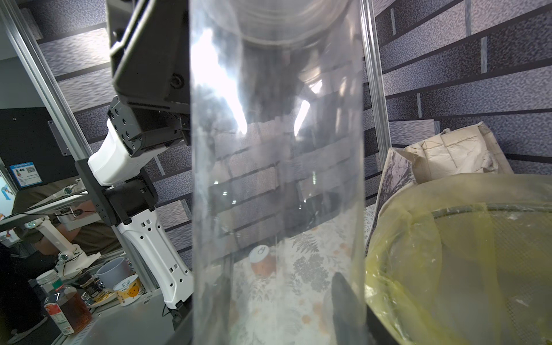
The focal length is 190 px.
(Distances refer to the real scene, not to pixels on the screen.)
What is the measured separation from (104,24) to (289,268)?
33.12 inches

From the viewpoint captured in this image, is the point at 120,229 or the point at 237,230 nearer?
the point at 237,230

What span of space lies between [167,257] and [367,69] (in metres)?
0.843

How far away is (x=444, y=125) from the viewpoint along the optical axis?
1.867 ft

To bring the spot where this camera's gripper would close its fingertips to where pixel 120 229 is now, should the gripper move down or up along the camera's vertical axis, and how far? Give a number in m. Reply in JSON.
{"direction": "down", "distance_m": 0.049}

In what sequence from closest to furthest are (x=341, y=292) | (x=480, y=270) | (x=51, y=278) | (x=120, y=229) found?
1. (x=341, y=292)
2. (x=480, y=270)
3. (x=120, y=229)
4. (x=51, y=278)

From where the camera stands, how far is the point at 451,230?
9.41 inches

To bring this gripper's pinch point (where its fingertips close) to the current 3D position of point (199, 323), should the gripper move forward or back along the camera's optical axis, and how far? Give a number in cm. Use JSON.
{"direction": "back", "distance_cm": 3.0}

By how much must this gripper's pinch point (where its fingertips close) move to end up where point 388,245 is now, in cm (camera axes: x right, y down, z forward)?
(12.1, 2.4, 11.8)

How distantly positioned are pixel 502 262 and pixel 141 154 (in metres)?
0.469

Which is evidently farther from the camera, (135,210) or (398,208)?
(135,210)

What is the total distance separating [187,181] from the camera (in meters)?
0.686

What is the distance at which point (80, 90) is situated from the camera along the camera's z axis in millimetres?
578

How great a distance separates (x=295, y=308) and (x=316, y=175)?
40 millimetres

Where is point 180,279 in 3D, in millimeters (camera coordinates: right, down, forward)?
(-207, 206, 405)

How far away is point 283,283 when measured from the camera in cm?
6.2

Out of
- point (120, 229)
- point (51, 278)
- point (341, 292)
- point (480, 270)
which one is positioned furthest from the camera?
point (51, 278)

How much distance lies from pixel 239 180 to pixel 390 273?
0.199 meters

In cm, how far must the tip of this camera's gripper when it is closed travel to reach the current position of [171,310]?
44.0

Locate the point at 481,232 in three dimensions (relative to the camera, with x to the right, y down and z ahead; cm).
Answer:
(24.2, 6.5, 23.0)

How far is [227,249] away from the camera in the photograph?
6.2 cm

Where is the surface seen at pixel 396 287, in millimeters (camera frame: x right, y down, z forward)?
(104, 93, 170)

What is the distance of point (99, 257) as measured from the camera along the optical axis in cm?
104.0

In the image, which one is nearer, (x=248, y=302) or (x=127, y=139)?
(x=248, y=302)

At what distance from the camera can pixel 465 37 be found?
0.461 meters

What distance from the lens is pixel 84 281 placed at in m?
0.708

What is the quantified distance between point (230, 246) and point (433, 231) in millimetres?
252
